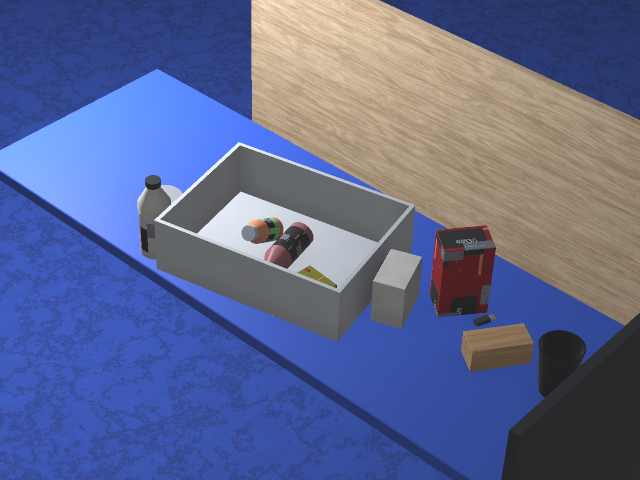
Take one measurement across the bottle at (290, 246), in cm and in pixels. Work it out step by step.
Actual size: about 4.8 cm
Opposite edges: (281, 238), (299, 255)
Size in pixels = sqrt((299 - 281)^2 + (255 - 238)^2) = 25 px
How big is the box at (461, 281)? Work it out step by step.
Actual size: about 17.1 cm
Opposite edges: (458, 314), (467, 227)
Size in pixels = sqrt((467 - 458)^2 + (314 - 227)^2) = 87 px
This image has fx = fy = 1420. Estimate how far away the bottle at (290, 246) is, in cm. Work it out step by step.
Distance from the camera = focal length * actual size / size in pixels = 1420 * 4.8 / 25 = 272.6 cm
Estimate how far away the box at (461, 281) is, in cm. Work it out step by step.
Distance from the camera = focal length * actual size / size in pixels = 1420 * 17.1 / 87 = 279.1 cm
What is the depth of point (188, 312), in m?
3.62
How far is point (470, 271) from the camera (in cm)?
259.7
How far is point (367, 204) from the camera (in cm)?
277.8
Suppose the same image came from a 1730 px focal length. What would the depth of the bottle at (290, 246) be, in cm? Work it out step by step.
Distance from the camera = focal length * actual size / size in pixels = 1730 * 4.8 / 25 = 332.2 cm
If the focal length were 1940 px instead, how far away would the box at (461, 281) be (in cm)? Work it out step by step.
Distance from the camera = focal length * actual size / size in pixels = 1940 * 17.1 / 87 = 381.3 cm
